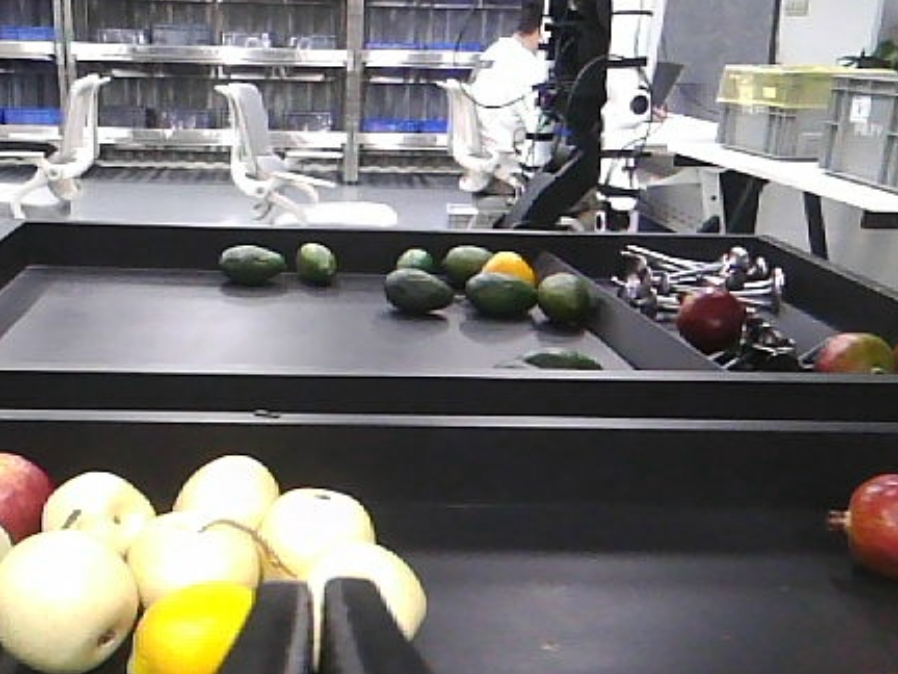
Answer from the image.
Prompt: Quick one: is the apple at <61, 598> under 200 millimetres wide? (Y/N)
Response: Y

Prompt: Depth to the yellow fruit at <186, 633>, please. Measure in mm.
Response: approx. 562 millimetres

